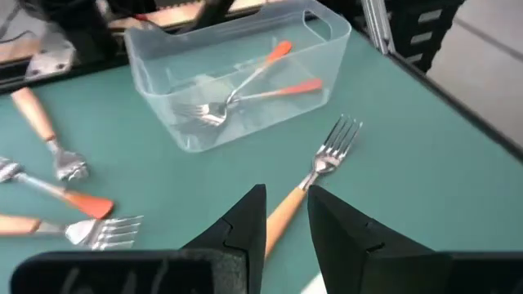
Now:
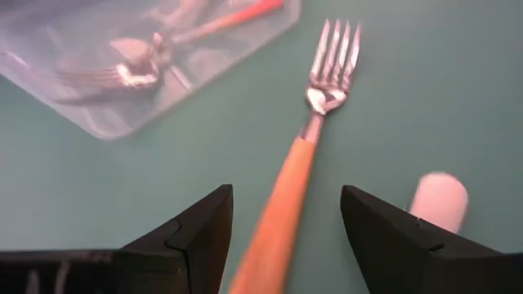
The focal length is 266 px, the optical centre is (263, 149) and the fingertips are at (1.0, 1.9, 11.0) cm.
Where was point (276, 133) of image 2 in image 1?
[286, 179]
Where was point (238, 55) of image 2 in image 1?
[280, 119]
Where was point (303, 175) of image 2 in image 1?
[293, 210]
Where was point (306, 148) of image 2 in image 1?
[300, 194]
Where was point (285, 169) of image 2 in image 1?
[283, 204]
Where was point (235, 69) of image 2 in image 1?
[275, 127]
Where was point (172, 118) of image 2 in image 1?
[228, 150]
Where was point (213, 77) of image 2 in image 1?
[260, 129]
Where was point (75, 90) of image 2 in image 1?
[175, 116]
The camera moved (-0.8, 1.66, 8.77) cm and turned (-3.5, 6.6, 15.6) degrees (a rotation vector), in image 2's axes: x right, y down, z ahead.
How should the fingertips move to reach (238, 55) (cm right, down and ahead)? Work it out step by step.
Same point in image 1: (280, 119)
Lens distortion: small
Corrected for the turn = (280, 119) rotated by (3.5, -6.6, -15.6) degrees = (239, 103)
Parallax in y = 103 - 55 = 48 px
Pixels from centre = 103 - 149 = -46 px
Depth = (focal length * move down - pixels from centre * move ahead) / parallax = (266 * 1.66 - (-46) * 8.77) / 48 = (441.56 - (-403.42)) / 48 = 844.98 / 48 = 17.6 cm
Right of the camera = (x - centre x) * depth / focal length = (238 - 263) * 17.6 / 266 = -1.7 cm
Down from the camera = (y - centre y) * depth / focal length = (55 - 149) * 17.6 / 266 = -6.2 cm
From the fingertips = (right, down, depth) - fingertips = (-1.7, -6.2, 17.6) - (1.0, 1.9, 11.0) = (-2.7, -8.1, 6.6) cm
Would closing now pinch that exact spot? no
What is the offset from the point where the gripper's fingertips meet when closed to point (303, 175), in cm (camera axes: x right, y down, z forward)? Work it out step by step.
Same point in image 1: (293, 210)
Lens distortion: small
Corrected for the turn = (293, 210) rotated by (3.5, -6.6, -15.6) degrees = (275, 187)
Parallax in x = 275 - 303 = -28 px
Pixels from centre = 275 - 263 = 12 px
Depth = (focal length * move right - pixels from centre * move ahead) / parallax = (266 * (-0.8) - 12 * 8.77) / (-28) = (-212.8 - 105.24) / (-28) = -318.04 / (-28) = 11.4 cm
Right of the camera = (x - centre x) * depth / focal length = (303 - 263) * 11.4 / 266 = 1.7 cm
Down from the camera = (y - centre y) * depth / focal length = (175 - 149) * 11.4 / 266 = 1.1 cm
From the fingertips = (right, down, depth) - fingertips = (1.7, 1.1, 11.4) - (1.0, 1.9, 11.0) = (0.7, -0.8, 0.4) cm
Would closing now pinch that exact spot? maybe
